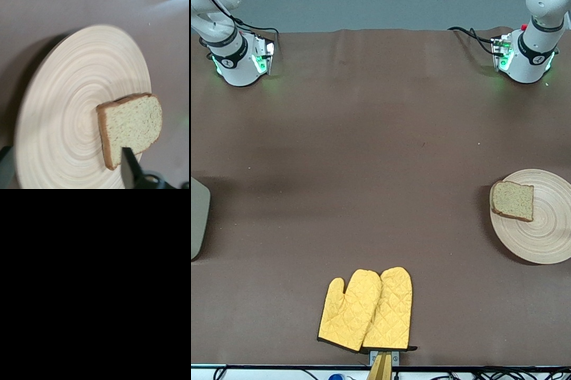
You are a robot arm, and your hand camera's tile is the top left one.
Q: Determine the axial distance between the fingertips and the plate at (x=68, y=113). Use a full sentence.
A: The fingertips would draw even with the plate at (x=68, y=113) after a forward move of 14.0 centimetres.
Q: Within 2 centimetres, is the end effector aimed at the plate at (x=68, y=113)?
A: Yes.
